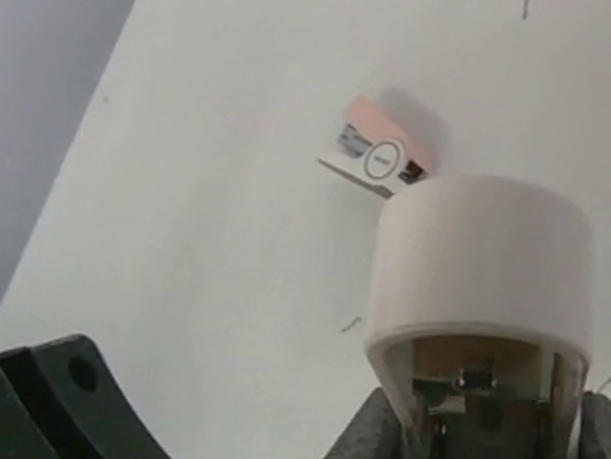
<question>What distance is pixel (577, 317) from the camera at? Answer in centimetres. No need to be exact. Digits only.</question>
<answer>10</answer>
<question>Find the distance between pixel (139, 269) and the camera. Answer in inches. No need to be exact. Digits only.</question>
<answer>23</answer>
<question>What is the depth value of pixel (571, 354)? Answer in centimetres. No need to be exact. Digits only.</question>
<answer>10</answer>
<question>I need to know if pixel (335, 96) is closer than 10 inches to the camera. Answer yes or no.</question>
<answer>No</answer>
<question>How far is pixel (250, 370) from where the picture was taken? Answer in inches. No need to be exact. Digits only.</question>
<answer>19</answer>
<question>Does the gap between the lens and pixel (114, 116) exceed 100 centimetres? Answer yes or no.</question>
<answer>No</answer>
